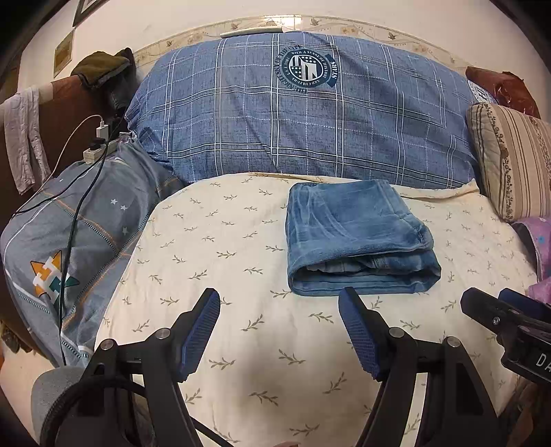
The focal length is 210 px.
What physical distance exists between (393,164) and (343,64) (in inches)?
11.23

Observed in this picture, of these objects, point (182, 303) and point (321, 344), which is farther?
point (182, 303)

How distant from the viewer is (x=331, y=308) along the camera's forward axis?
22.6cm

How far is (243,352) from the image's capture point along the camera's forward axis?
0.610ft

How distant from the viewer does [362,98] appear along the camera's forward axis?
408mm

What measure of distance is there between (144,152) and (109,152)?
0.388ft

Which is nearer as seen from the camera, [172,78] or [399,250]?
[399,250]

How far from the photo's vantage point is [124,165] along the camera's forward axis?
0.415 meters

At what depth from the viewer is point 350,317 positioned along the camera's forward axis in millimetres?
95

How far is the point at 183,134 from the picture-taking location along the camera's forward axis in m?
0.478

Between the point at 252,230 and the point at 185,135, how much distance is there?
0.353m

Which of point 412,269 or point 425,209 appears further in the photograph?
point 425,209

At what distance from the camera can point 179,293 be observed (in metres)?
0.242

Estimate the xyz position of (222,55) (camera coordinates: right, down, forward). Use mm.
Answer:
(-148, -483, 406)

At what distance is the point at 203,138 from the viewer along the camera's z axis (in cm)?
47.6

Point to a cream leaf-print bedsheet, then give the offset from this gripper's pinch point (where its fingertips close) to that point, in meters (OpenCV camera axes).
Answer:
(224, 248), offset (-0.079, -0.014, 0.178)

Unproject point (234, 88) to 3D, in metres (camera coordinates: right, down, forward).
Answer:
(-0.108, -0.367, 0.433)

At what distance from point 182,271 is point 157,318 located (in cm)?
8.0
